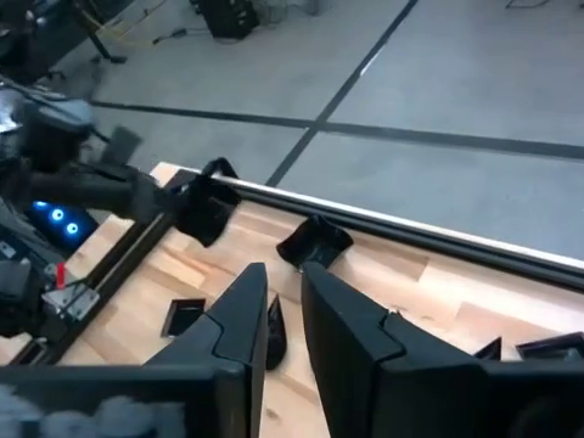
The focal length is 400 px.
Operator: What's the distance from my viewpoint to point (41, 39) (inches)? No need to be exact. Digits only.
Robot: 165
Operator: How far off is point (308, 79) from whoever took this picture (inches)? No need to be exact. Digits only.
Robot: 106
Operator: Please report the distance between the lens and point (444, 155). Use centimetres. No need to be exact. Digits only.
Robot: 183
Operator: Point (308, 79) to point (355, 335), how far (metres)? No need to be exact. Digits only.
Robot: 2.80
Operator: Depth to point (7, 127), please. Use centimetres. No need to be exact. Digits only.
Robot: 38
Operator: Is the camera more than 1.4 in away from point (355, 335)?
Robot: yes
